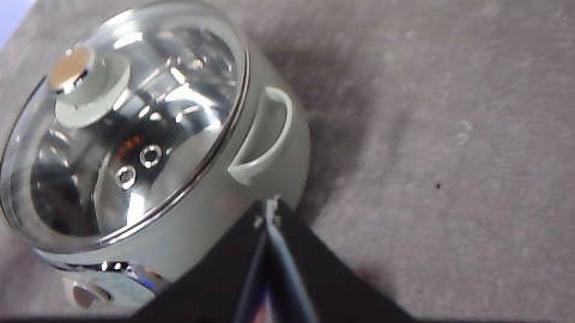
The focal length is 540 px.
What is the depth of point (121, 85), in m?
0.408
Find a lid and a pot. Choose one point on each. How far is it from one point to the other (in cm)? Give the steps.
Lid: at (131, 114), depth ~ 52.1 cm
Pot: at (162, 123), depth ~ 54.2 cm
Difference in the image plane ~ 2.8 cm
Depth difference = 54.2 - 52.1 = 2.1 cm
Straight-line distance = sqrt(difference in the image plane**2 + depth difference**2) = sqrt(2.8**2 + 2.1**2) = 3.5 cm
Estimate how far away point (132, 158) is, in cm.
53.7
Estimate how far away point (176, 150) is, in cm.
55.7
